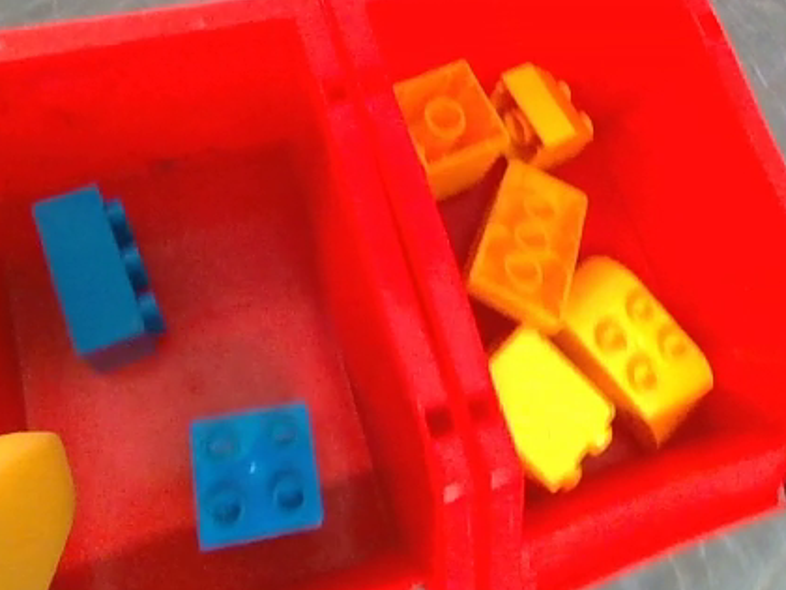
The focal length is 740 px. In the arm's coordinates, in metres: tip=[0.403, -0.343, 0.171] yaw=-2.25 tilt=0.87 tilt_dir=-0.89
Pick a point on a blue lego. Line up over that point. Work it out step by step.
Blue lego: at (257, 480)
Spot straight below the gripper: (329, 486)
Offset right in the image ≈ -0.019 m
Offset up in the image ≈ 0.001 m
Image right, in the arm's axes = (cos(yaw), sin(yaw)) = (cos(-2.25), sin(-2.25)) = (-0.628, -0.778)
Image up, in the arm's axes = (-sin(yaw), cos(yaw)) = (0.778, -0.628)
Move = offset right · image right + offset up · image up = -0.019 · (-0.628, -0.778) + 0.001 · (0.778, -0.628) = (0.013, 0.014) m
Goal = tip + move = (0.403, -0.343) + (0.013, 0.014) = (0.416, -0.329) m
Distance to move = √(0.013² + 0.014²) = 0.019 m
Already lined up (within 0.02 m)? 0.019 < 0.02, so yes
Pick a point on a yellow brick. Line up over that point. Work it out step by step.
Yellow brick: at (560, 420)
Spot straight below the gripper: (329, 486)
Offset right in the image ≈ 0.070 m
Offset up in the image ≈ 0.018 m
Image right, in the arm's axes = (cos(yaw), sin(yaw)) = (cos(-2.25), sin(-2.25)) = (-0.628, -0.778)
Image up, in the arm's axes = (-sin(yaw), cos(yaw)) = (0.778, -0.628)
Move = offset right · image right + offset up · image up = 0.070 · (-0.628, -0.778) + 0.018 · (0.778, -0.628) = (-0.030, -0.066) m
Goal = tip + move = (0.403, -0.343) + (-0.030, -0.066) = (0.373, -0.409) m
Distance to move = √((-0.030)² + (-0.066)²) = 0.072 m
Already lined up (within 0.02 m)? 0.072 ≥ 0.02, so no
